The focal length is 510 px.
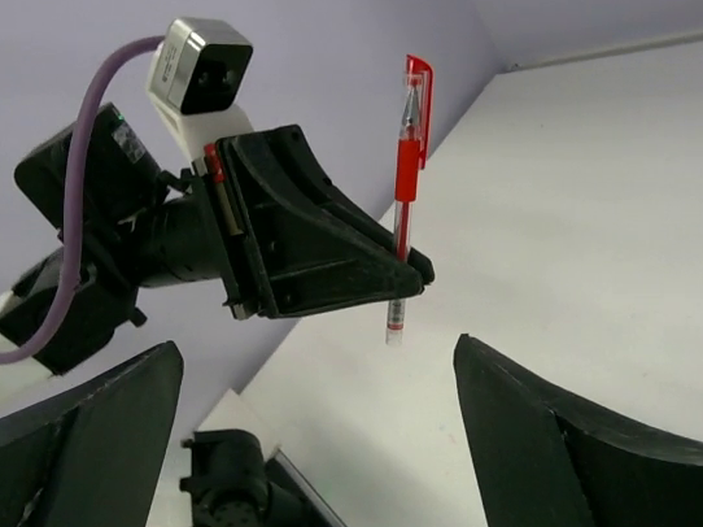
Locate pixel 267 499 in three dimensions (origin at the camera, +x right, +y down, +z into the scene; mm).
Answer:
(-76, 215, 455)

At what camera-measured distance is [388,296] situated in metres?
0.252

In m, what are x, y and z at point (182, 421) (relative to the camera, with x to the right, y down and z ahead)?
(-0.251, 0.233, 0.740)

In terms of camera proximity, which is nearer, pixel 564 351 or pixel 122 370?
pixel 122 370

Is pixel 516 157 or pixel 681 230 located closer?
pixel 681 230

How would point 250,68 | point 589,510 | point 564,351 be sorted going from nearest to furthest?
1. point 589,510
2. point 564,351
3. point 250,68

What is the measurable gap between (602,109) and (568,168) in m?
0.103

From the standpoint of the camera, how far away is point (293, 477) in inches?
21.88

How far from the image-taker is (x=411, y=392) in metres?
0.550

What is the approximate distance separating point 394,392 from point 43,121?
501 mm

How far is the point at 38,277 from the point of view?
315 millimetres

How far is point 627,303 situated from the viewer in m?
0.466

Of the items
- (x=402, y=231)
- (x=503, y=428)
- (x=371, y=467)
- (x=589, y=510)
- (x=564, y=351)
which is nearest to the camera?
(x=589, y=510)

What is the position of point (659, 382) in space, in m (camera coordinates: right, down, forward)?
(0.242, 0.093, 0.403)

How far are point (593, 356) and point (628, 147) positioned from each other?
27.6 centimetres

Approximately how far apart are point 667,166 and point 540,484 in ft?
1.822

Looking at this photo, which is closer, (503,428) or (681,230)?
(503,428)

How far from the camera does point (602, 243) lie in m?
0.527

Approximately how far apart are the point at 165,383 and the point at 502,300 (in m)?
0.475

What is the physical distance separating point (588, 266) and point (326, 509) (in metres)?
0.361

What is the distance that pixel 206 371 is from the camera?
2.437ft

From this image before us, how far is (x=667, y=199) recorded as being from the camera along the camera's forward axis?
0.512m

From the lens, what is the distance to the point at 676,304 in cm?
43.6
